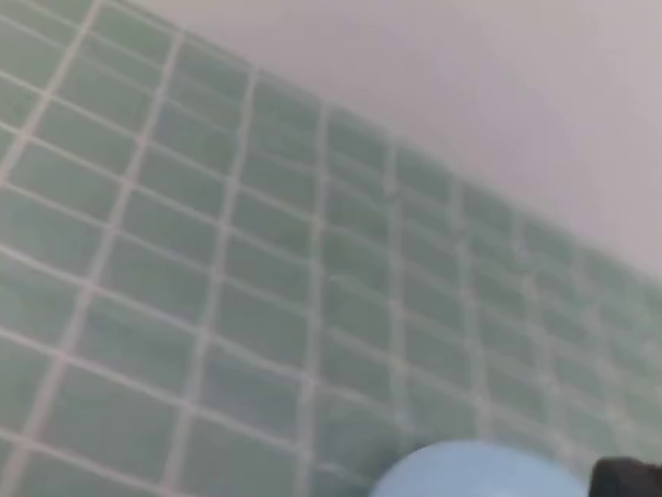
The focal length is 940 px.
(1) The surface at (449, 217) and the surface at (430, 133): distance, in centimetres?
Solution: 5.2 cm
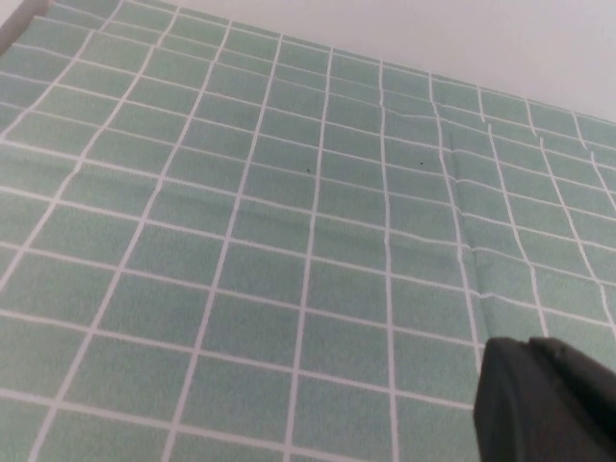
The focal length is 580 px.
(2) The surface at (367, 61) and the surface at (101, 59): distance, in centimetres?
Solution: 23.3 cm
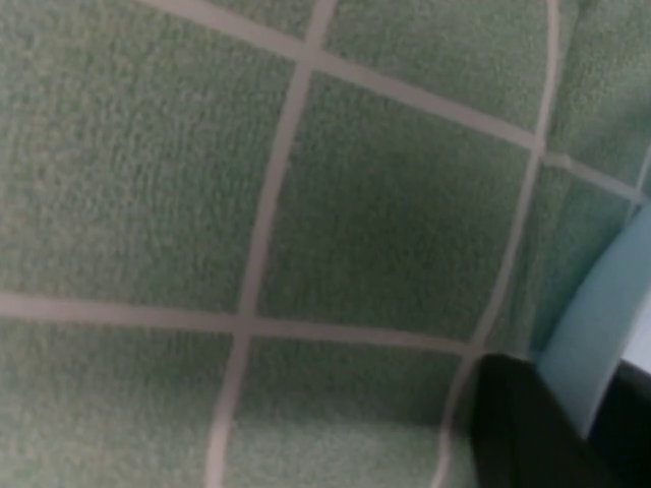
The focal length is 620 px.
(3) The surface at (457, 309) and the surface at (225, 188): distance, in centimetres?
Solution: 4.7 cm
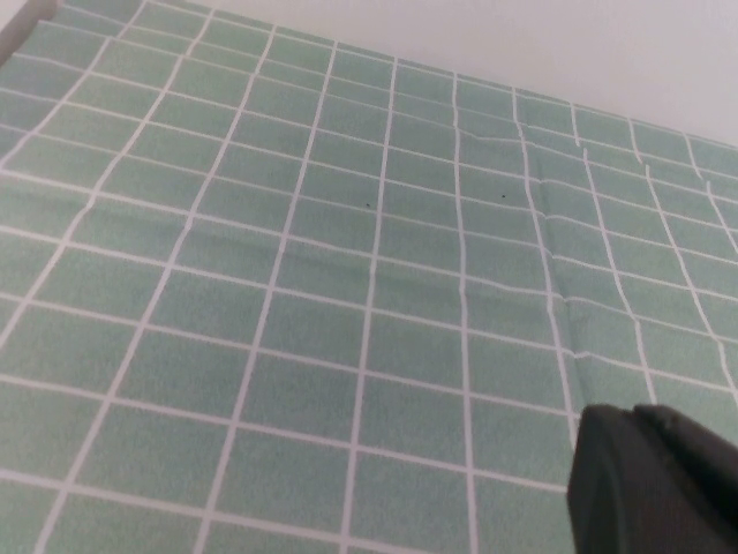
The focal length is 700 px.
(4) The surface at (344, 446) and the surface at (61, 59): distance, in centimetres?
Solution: 33.4 cm
